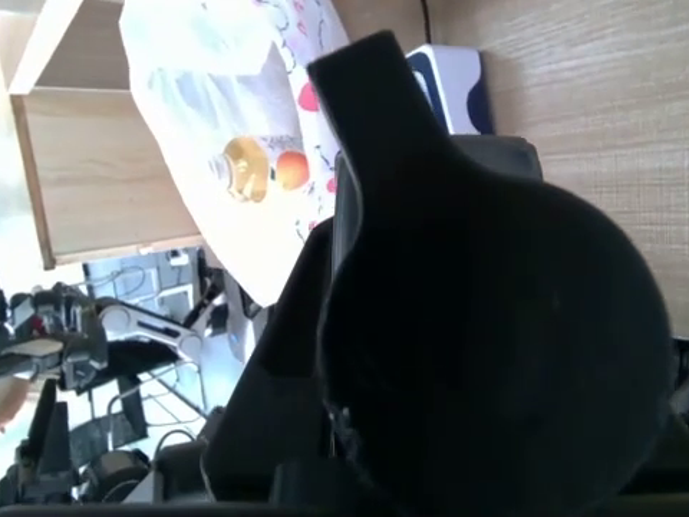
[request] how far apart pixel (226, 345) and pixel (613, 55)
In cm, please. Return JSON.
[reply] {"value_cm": 209.5}
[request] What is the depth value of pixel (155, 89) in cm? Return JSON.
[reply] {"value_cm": 50.5}
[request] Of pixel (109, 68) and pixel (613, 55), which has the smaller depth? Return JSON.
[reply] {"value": "pixel (613, 55)"}
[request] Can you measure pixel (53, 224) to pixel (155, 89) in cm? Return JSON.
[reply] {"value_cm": 44.4}
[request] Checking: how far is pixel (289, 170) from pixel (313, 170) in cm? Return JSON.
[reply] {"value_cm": 3.8}
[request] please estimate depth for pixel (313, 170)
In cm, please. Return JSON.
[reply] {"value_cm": 44.9}
